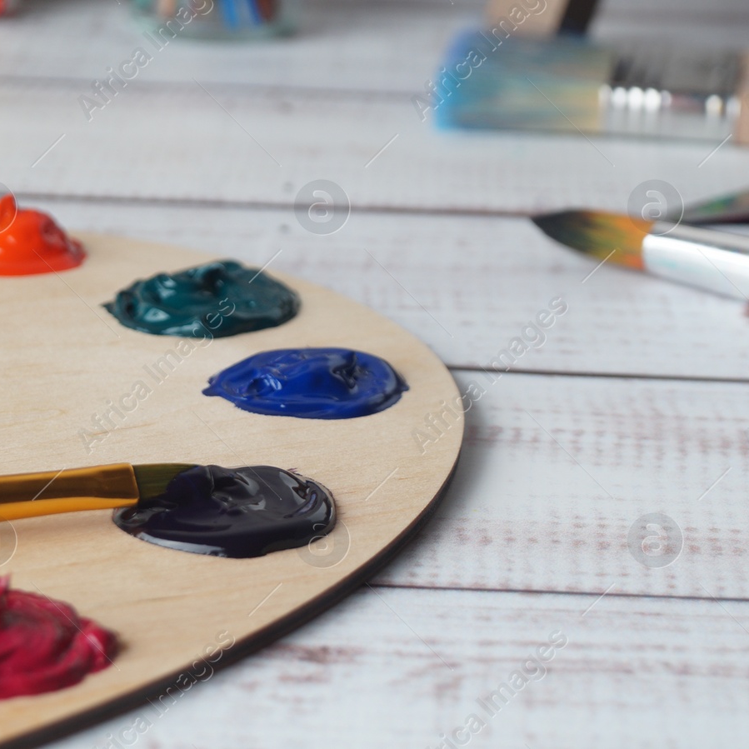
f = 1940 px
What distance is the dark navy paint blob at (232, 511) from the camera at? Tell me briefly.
Approximately 0.282 metres.
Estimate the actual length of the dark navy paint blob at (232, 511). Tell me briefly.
About 0.032 metres, I think.
